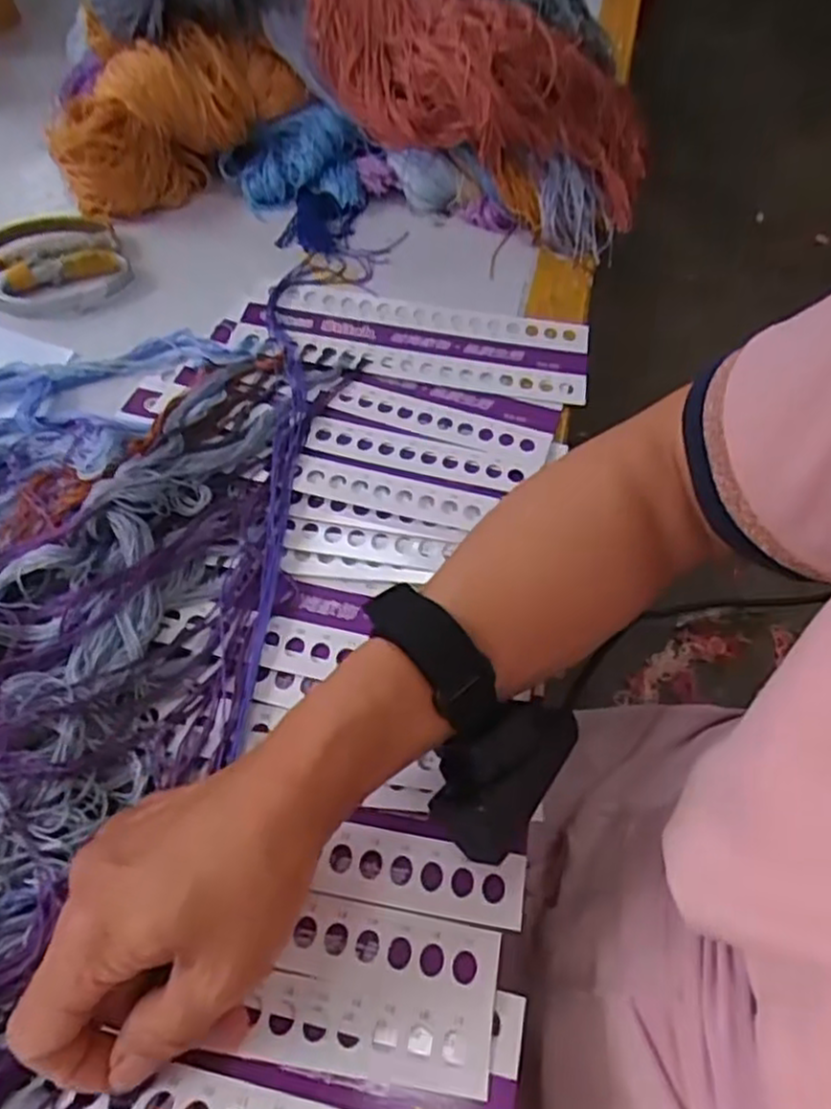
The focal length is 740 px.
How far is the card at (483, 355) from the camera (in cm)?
52.3
